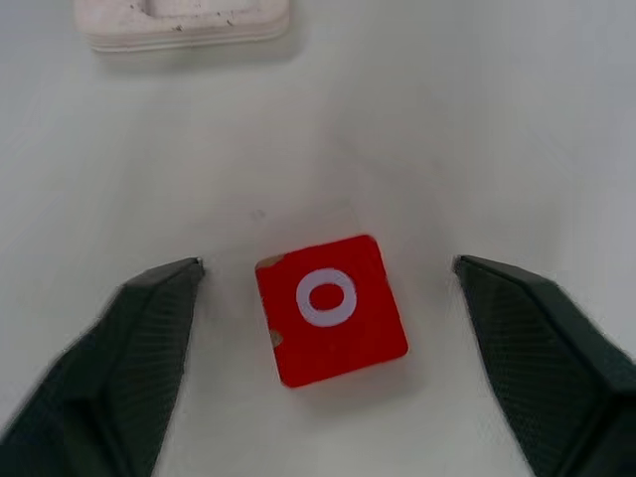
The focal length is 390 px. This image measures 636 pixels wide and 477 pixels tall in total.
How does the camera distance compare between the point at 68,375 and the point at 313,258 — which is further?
the point at 313,258

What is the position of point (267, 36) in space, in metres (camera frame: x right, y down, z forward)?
(-0.015, -0.066, 0.127)

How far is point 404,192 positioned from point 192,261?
0.069m

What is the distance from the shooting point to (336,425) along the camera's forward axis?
0.106 m

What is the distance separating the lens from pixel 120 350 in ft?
0.203

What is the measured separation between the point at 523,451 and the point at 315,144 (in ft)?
0.321

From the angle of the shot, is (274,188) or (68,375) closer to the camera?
(68,375)

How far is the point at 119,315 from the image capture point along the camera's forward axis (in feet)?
0.222

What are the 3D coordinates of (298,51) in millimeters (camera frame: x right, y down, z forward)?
(-5, -64, 134)

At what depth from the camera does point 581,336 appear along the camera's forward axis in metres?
0.062

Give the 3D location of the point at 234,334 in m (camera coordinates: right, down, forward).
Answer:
(-0.022, 0.027, 0.112)

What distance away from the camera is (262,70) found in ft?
0.431

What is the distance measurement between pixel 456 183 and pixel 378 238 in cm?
3.2

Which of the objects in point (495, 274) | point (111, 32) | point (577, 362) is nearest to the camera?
point (577, 362)

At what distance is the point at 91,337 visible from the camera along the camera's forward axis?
0.210ft

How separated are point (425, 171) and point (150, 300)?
93 millimetres

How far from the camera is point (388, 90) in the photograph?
13.4cm

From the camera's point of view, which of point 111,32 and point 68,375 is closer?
point 68,375

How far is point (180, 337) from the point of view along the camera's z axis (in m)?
0.087

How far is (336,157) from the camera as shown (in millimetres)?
128

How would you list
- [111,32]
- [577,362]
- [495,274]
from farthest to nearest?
[111,32], [495,274], [577,362]
